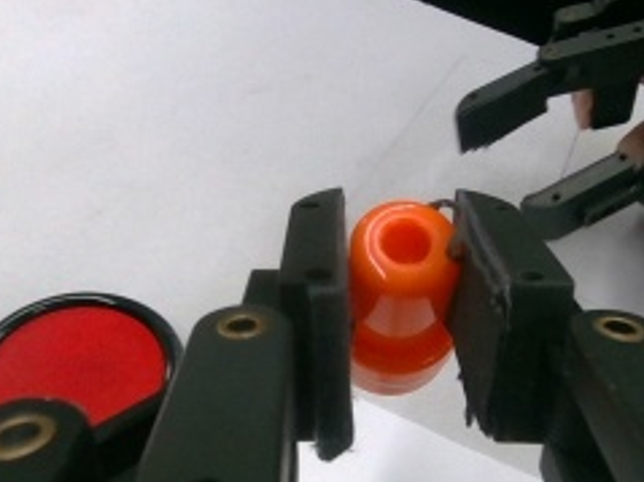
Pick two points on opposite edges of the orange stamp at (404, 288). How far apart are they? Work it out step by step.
True size: about 3.6 cm
Opposite edges: (402, 200), (407, 391)
Size in the image = sqrt((407 - 402)^2 + (391 - 200)^2) = 191 px
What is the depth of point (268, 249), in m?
0.257
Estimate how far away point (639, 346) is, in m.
0.072
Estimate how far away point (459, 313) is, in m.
0.101
